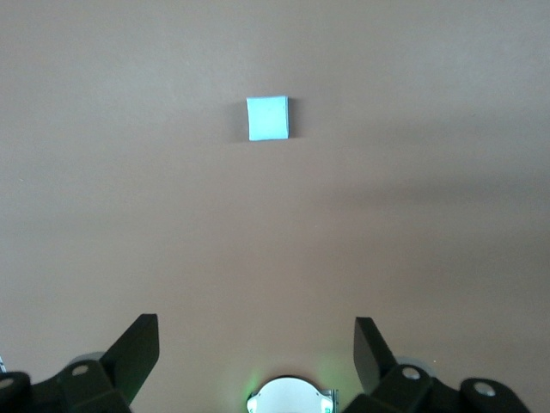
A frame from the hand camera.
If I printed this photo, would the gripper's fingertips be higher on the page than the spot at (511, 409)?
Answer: Yes.
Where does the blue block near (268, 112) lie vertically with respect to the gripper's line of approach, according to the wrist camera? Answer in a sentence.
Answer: In the gripper's frame, the blue block near (268, 112)'s up/down displacement from the approach line is 7.0 inches up.
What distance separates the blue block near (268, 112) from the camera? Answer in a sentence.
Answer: The blue block near (268, 112) is at a depth of 19.2 inches.
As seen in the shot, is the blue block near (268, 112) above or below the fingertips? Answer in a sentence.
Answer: In the shot, the blue block near (268, 112) is above the fingertips.
